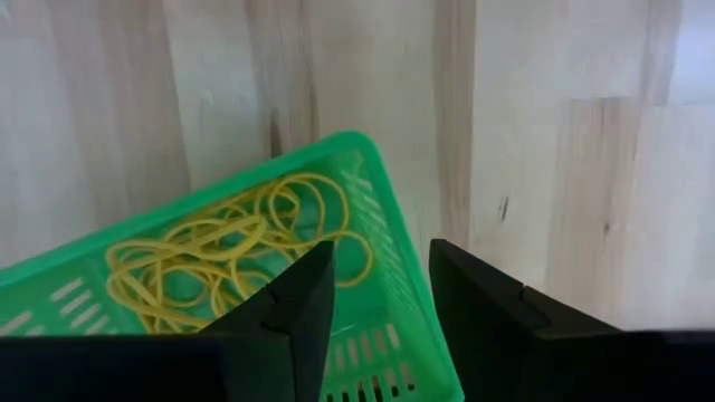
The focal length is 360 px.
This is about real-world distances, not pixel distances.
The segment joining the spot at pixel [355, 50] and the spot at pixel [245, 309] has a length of 0.134 m.
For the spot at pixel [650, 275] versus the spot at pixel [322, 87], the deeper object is the spot at pixel [650, 275].
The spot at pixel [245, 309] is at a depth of 0.066 m.
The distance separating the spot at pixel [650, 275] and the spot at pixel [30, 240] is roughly 0.336 m.
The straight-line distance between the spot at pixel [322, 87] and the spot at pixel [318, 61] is 0.011 m.
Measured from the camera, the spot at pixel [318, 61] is 0.165 m away.
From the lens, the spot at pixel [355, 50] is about 0.165 m away.
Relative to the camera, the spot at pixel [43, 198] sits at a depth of 0.172 m.
